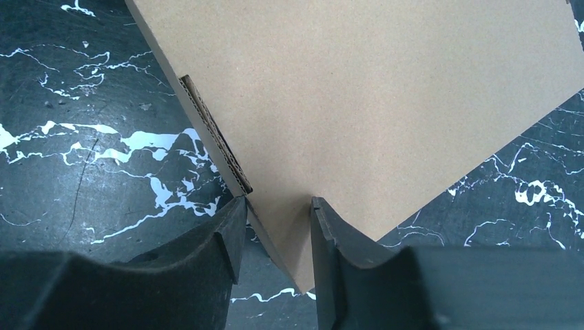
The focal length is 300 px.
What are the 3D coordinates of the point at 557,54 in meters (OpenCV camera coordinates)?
(0.178, -0.076, 0.199)

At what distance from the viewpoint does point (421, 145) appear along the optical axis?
0.167 meters

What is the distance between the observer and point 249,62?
13.6 centimetres

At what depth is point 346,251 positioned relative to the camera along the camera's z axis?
7.7 centimetres

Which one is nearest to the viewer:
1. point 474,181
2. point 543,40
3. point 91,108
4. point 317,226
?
point 317,226

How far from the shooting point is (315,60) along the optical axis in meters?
0.145

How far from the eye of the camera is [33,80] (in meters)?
0.162

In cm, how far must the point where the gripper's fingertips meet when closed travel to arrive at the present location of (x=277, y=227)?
1.3

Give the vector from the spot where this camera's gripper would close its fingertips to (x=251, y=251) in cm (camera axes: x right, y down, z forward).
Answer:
(-2.1, 4.0, 5.5)

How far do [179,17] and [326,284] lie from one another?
0.121 m

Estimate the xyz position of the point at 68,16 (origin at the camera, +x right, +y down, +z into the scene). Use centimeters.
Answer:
(-12.6, -8.5, 16.6)

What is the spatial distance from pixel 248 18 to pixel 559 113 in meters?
0.334

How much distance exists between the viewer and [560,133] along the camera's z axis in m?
0.301

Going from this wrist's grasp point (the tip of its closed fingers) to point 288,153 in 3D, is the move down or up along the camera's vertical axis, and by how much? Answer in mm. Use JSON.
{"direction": "up", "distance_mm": 24}

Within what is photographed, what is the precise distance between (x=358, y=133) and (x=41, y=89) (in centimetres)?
17.5

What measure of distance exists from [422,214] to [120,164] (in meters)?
0.227

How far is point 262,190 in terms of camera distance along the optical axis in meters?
0.140

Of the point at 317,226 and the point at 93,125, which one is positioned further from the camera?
the point at 93,125

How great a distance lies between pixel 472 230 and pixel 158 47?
28.2cm

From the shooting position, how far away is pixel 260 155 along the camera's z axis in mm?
139

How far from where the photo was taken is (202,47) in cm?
13.0

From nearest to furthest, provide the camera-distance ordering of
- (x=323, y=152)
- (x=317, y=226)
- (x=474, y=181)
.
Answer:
(x=317, y=226)
(x=323, y=152)
(x=474, y=181)

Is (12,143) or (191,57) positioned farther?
(12,143)

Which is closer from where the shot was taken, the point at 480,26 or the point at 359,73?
the point at 359,73

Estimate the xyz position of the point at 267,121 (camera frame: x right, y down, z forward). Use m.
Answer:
(-0.012, -0.022, 0.139)

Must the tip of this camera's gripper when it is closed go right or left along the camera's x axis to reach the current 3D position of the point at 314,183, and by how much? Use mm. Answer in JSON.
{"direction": "right", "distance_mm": 19}

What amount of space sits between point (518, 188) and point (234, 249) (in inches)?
11.60
